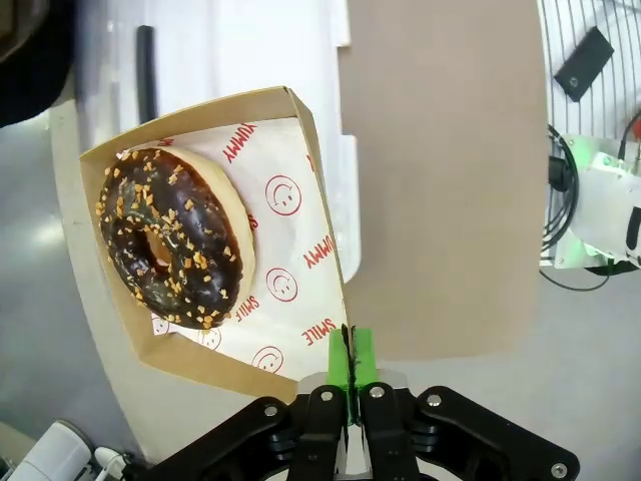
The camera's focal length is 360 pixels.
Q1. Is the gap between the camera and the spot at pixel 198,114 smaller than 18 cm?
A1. Yes.

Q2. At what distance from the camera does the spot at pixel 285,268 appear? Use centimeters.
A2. 15.8 cm.

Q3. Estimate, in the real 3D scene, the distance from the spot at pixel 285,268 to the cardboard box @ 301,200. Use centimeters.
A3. 3.1 cm.

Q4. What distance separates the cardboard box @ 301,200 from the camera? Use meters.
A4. 0.145 m.

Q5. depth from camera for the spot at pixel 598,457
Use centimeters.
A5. 133.3 cm.

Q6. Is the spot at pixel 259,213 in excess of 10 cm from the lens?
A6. Yes.

